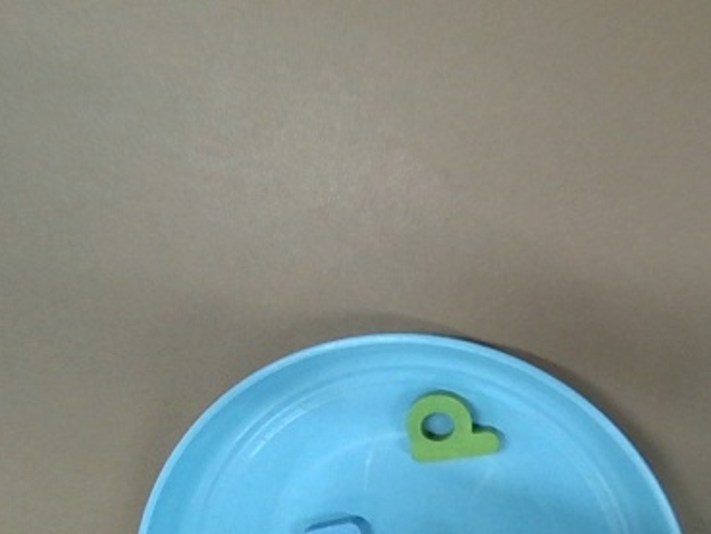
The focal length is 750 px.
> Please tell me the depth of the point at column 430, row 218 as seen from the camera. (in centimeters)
around 27.4 centimeters
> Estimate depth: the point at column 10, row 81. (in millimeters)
around 308 millimeters
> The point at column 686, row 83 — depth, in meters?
around 0.253 meters
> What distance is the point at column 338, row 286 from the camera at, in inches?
around 11.1 inches
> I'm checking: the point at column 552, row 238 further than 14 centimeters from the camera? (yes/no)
yes
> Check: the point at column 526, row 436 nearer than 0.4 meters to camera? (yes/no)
yes
